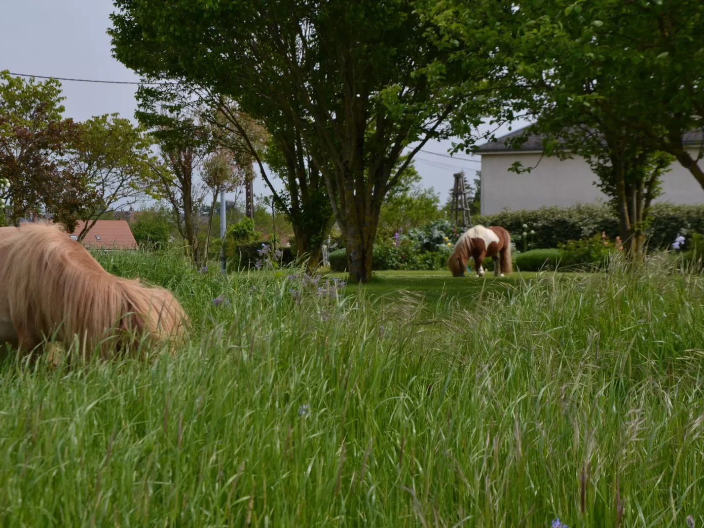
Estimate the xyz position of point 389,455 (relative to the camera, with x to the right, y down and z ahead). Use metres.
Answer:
(0.13, 0.66, 2.44)

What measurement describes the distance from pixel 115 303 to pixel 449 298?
6932 mm

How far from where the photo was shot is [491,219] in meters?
31.5

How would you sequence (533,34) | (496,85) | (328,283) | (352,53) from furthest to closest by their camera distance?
(352,53) > (496,85) > (533,34) > (328,283)

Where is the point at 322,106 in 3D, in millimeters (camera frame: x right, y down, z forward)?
(-608, -3297, 14820)

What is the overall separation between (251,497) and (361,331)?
212 centimetres

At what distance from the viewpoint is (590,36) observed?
7687 mm

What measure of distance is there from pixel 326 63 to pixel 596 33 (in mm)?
7356

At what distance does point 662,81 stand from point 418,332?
5.69 m

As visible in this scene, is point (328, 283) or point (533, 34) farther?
point (533, 34)

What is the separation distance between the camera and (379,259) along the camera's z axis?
25631 mm

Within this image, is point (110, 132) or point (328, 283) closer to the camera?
point (328, 283)

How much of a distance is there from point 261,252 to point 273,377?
4.71 m

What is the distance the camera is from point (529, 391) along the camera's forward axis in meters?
3.26

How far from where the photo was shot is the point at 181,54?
46.9ft

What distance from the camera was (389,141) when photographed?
603 inches

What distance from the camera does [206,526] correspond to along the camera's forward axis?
1841mm

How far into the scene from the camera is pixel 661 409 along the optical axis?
10.7 ft

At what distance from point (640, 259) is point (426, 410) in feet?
12.8

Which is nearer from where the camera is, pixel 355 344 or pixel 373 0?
pixel 355 344

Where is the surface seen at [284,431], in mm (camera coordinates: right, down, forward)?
(-236, 583, 2475)

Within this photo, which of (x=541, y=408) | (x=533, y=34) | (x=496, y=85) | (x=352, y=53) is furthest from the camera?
(x=352, y=53)

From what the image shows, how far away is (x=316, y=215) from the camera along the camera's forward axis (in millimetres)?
19246
